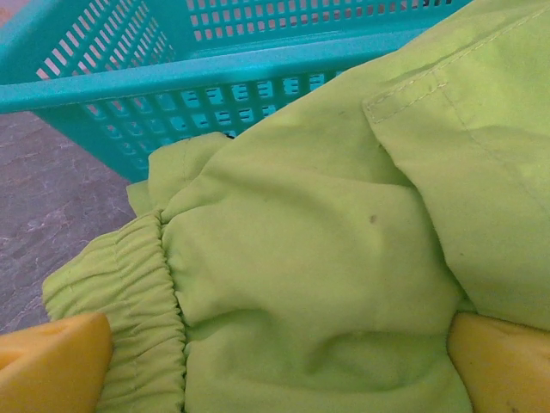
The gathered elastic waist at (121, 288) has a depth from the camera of ten centimetres.
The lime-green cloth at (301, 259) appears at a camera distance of eight centimetres.
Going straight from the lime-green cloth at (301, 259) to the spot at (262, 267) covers one centimetre.
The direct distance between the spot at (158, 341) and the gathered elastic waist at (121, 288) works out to two centimetres.
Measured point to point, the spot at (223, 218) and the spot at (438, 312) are six centimetres apart.
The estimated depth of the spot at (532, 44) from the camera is eight centimetres.
